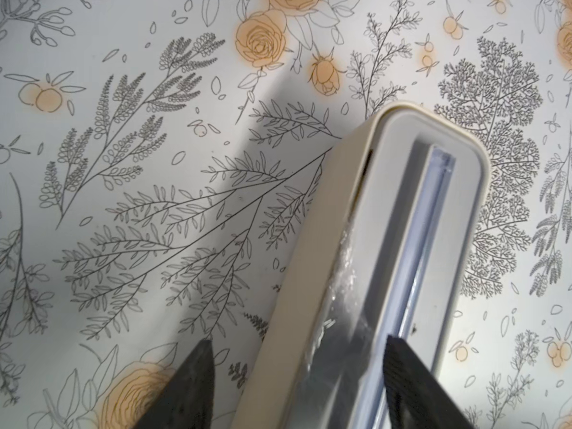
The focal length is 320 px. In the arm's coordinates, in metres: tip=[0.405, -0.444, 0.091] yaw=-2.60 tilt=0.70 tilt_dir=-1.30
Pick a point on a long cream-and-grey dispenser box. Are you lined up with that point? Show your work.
Long cream-and-grey dispenser box: at (374, 275)
Where the gripper would land if lowered straight down: (270, 311)
Offset right in the picture ≈ 0.029 m
Offset up in the picture ≈ 0.019 m
Picture right, in the arm's axes = (cos(yaw), sin(yaw)) = (cos(-2.60), sin(-2.60)) = (-0.857, -0.516)
Picture up, in the arm's axes = (-sin(yaw), cos(yaw)) = (0.516, -0.857)
Move = offset right × picture right + offset up × picture up = 0.029 × (-0.857, -0.516) + 0.019 × (0.516, -0.857) = (-0.015, -0.031) m
Target = tip + move = (0.405, -0.444) + (-0.015, -0.031) = (0.390, -0.475) m
Distance to move = √((-0.015)² + (-0.031)²) = 0.034 m
Lined up (within 0.02 m)? 0.034 ≥ 0.02, so no
